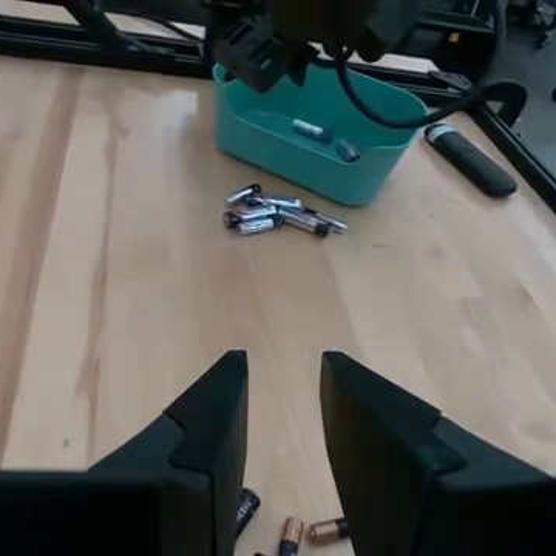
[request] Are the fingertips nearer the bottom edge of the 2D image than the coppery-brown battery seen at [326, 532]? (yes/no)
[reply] No.
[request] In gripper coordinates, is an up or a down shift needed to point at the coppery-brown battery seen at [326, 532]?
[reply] Down.
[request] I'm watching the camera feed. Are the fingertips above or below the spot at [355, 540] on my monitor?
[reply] Above.
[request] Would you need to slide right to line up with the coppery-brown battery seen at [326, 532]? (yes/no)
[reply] Yes.
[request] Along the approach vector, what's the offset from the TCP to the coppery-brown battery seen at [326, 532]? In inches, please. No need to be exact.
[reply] 4 inches.
